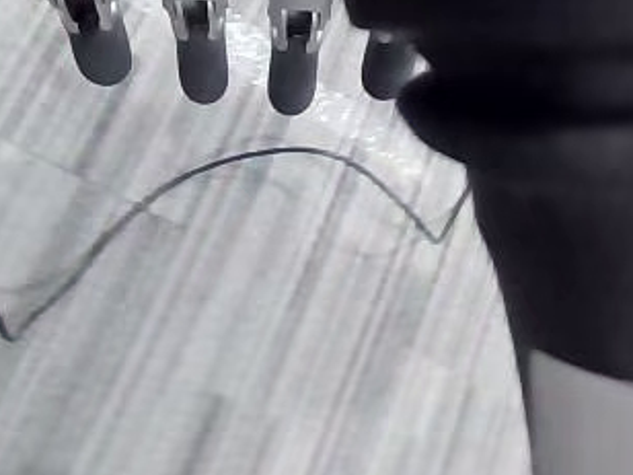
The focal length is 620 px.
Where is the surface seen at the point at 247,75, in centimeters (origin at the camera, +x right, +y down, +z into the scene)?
(-8.0, -18.8, 69.7)

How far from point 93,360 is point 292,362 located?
0.23m

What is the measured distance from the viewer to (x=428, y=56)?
65 mm

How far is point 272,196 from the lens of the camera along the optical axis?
0.73 meters

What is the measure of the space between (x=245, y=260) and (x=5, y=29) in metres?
0.35

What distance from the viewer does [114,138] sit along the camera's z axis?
2.043ft

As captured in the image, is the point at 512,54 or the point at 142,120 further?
the point at 142,120

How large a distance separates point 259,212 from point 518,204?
665 millimetres

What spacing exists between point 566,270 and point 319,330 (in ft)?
2.37

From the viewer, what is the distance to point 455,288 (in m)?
0.89

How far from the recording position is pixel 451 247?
2.908 feet

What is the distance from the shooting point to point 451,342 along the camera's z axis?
899 millimetres

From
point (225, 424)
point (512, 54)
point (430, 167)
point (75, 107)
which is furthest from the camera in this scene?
point (430, 167)

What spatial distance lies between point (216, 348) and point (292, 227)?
16.3 cm

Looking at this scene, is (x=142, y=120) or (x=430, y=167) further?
(x=430, y=167)

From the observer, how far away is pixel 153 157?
0.65 m

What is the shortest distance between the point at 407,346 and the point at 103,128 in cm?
48.7

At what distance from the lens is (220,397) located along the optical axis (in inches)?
28.18

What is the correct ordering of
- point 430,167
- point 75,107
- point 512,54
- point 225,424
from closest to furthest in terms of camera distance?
point 512,54 → point 75,107 → point 225,424 → point 430,167

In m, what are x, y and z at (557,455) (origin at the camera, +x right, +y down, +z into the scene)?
(0.025, 0.022, 0.069)

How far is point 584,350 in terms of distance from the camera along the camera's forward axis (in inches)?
2.59

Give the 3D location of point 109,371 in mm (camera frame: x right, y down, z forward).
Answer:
(-213, 136, 645)
